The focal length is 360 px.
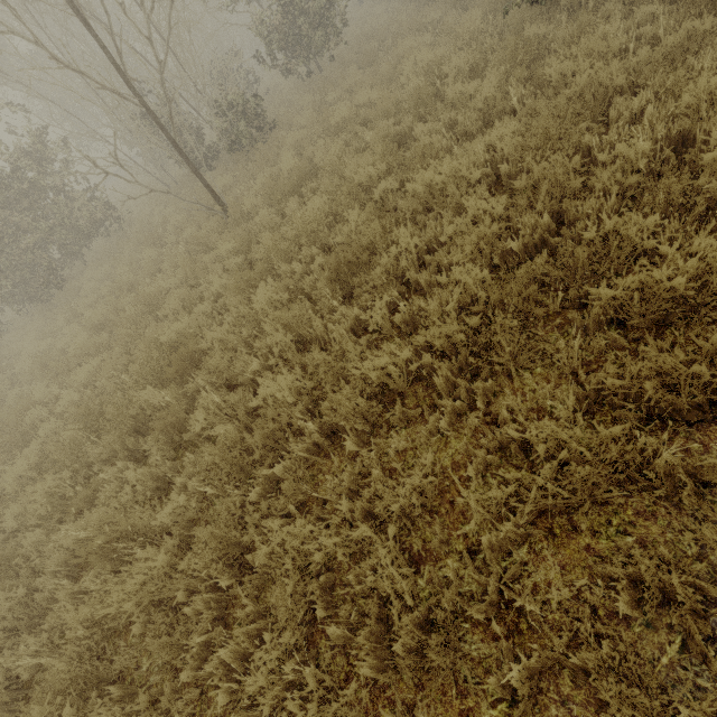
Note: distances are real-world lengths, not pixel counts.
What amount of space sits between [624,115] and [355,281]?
147 inches

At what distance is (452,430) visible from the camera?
3.19 meters

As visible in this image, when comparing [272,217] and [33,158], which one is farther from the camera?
[33,158]

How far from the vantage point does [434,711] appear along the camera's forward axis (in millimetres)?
2078

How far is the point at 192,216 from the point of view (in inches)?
460

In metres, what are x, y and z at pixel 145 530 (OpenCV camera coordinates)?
(-2.33, 1.88, 3.92)

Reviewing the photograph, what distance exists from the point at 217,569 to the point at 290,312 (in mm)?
2905

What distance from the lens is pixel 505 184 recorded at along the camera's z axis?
4863 millimetres

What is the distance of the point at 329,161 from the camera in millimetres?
7648

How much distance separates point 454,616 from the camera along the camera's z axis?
2.43 m

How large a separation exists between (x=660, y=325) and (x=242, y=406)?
171 inches

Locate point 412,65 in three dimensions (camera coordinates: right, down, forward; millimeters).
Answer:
(1317, -7099, 8688)

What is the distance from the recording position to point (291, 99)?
14.7 meters

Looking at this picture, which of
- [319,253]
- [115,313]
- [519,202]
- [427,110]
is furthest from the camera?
[115,313]

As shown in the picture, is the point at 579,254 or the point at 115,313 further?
the point at 115,313

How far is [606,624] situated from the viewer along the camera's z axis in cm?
206

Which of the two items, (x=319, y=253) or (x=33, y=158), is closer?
(x=319, y=253)

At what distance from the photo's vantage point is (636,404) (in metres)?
2.58

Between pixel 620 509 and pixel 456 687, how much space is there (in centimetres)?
153

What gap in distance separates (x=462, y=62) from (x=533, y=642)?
8912 mm

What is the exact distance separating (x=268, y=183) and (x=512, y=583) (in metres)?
8.57

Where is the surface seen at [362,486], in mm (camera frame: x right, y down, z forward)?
(36, 1190, 3326)

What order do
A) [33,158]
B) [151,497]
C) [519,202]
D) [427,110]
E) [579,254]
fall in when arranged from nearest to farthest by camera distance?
[579,254] < [519,202] < [151,497] < [427,110] < [33,158]
